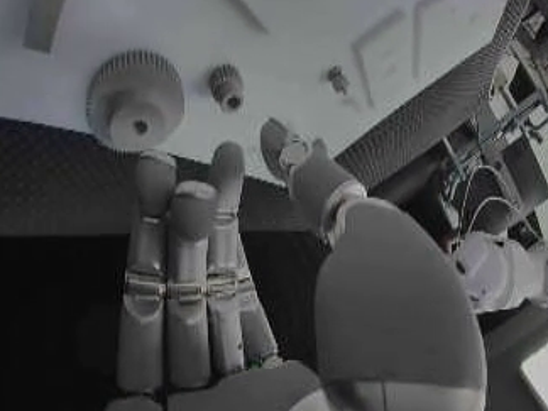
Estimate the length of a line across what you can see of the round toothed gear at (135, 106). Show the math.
Actual size: about 5.0 cm
Opposite edges: (135, 51), (135, 151)
Size in pixels = 151 - 51 = 100 px
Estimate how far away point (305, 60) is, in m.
0.16
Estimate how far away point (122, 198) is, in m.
0.19
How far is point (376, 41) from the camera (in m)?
0.16
